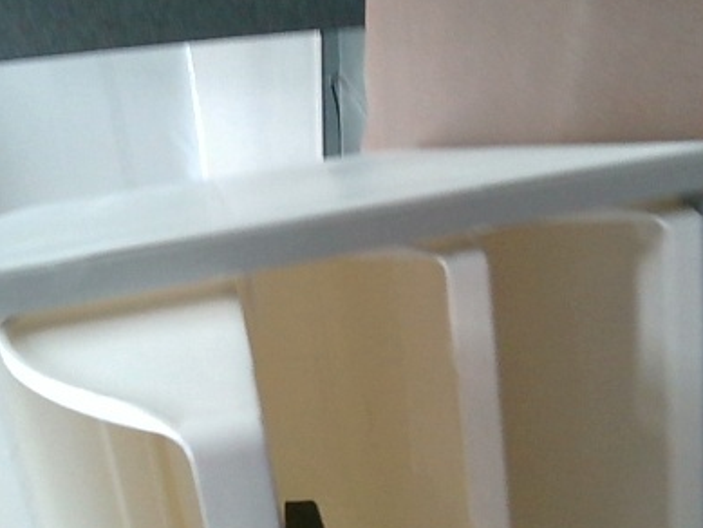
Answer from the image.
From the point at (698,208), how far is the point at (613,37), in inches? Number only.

3.9

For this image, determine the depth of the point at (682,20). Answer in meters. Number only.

0.238

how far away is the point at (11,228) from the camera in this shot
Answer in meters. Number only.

0.296

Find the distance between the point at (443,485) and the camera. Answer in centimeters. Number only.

23.1

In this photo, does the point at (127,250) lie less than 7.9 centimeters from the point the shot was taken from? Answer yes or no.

no

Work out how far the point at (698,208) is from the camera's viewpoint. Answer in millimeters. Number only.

206

